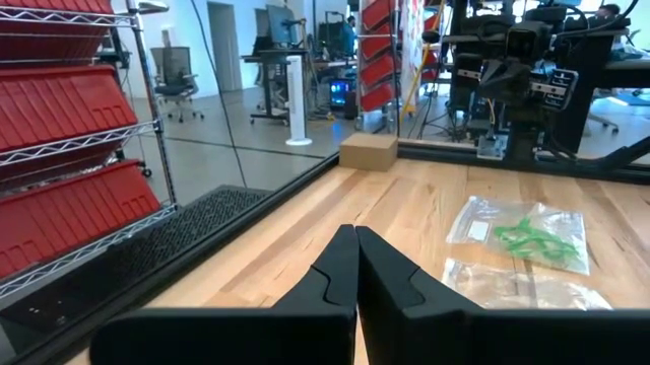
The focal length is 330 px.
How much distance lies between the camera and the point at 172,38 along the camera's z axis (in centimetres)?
482.6

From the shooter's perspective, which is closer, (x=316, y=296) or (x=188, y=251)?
(x=316, y=296)

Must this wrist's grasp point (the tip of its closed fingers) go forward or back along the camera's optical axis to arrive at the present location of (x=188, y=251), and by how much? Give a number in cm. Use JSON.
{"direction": "forward", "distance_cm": 28.3}

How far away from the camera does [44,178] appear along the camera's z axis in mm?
1033

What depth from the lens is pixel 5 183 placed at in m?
0.924

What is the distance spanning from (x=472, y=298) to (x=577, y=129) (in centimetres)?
49.5

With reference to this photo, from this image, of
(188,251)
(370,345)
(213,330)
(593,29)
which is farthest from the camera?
(593,29)

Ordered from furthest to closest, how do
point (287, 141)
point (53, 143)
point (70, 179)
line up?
point (287, 141) → point (70, 179) → point (53, 143)

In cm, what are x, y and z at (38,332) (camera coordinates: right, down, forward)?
(-44.1, 22.3, 49.7)

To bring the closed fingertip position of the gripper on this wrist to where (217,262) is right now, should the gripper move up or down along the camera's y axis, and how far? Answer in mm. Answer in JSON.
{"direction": "down", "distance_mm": 75}

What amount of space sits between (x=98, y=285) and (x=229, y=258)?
35.7 cm

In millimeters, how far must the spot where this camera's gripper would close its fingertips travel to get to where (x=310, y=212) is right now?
418

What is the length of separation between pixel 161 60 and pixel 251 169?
3.110 metres

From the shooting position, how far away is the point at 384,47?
371.2 centimetres

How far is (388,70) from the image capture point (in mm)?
3777

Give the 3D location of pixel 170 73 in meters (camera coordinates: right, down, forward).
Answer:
(-2.348, -1.676, 4.872)

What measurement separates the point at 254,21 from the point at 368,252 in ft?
17.637

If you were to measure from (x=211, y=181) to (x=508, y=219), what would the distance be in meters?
2.516

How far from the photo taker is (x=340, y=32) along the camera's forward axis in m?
4.473

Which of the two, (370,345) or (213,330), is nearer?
(213,330)

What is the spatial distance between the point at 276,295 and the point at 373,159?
410 mm

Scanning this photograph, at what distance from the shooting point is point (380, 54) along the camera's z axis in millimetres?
3751

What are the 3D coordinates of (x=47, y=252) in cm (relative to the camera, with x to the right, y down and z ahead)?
(-83.8, 20.1, 97.2)

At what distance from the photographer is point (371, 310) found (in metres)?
0.082

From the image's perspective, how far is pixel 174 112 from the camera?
5.058 metres

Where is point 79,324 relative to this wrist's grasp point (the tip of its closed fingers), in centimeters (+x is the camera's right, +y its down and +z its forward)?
(-22.7, 10.3, 17.5)

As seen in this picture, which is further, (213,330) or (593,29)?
(593,29)
